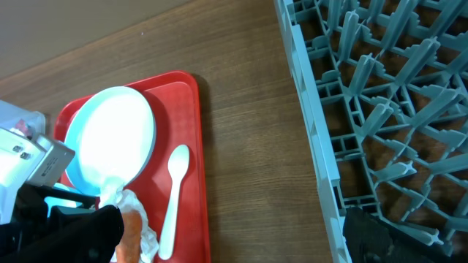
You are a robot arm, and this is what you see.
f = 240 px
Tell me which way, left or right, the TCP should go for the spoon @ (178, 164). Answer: Left
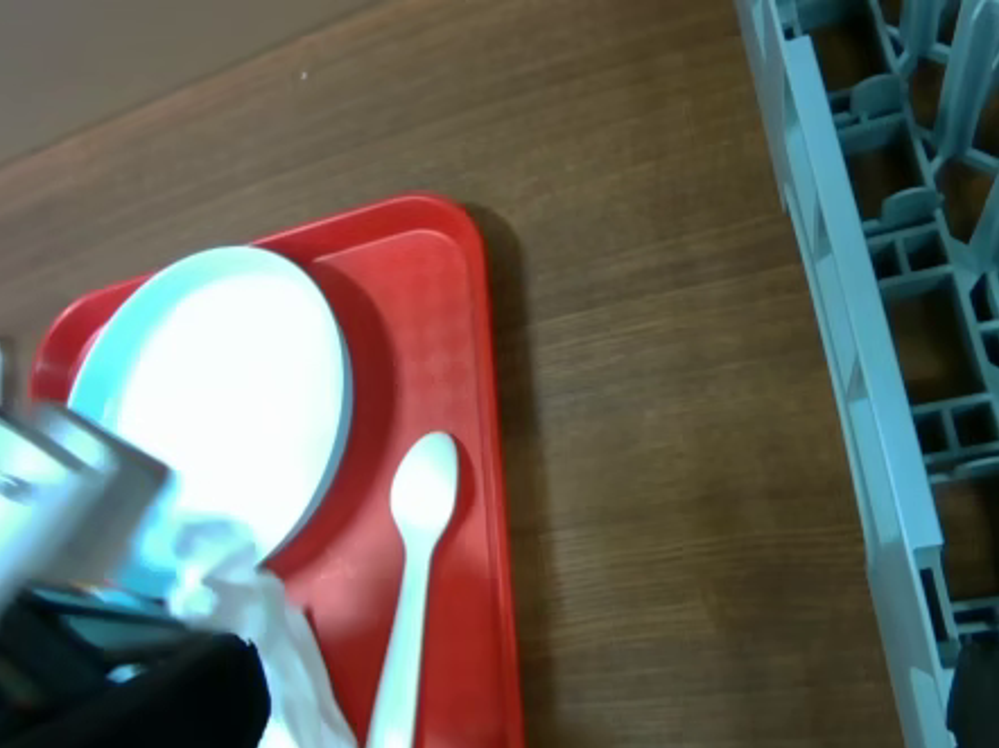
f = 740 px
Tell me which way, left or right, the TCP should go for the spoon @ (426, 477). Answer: Left
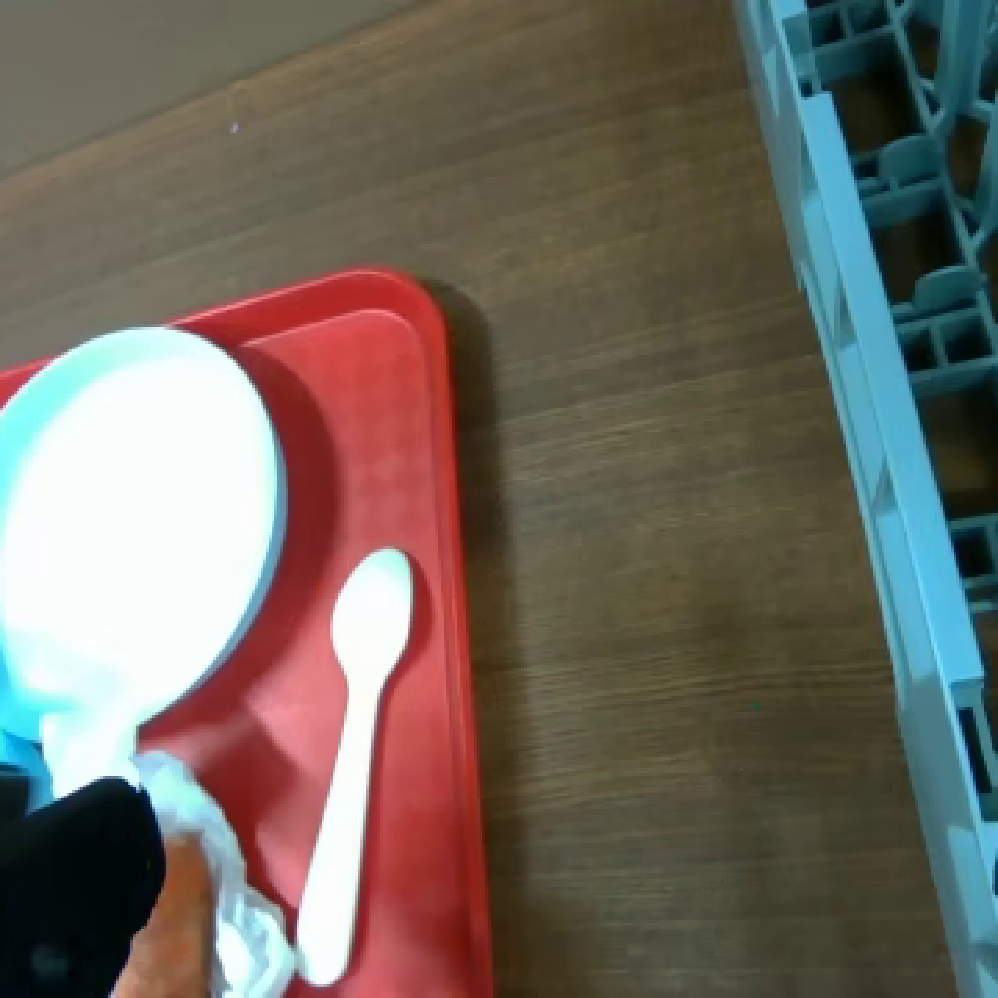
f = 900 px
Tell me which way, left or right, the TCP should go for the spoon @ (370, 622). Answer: Left
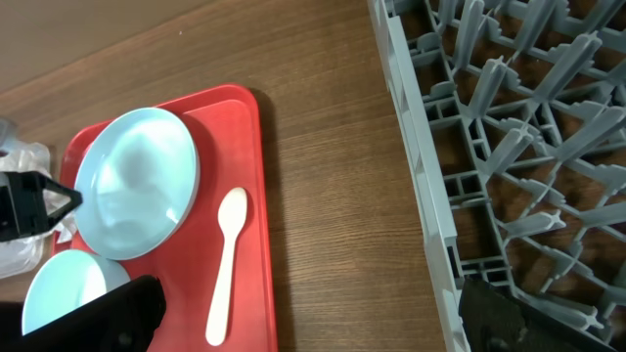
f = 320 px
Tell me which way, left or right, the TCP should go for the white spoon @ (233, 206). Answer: Left
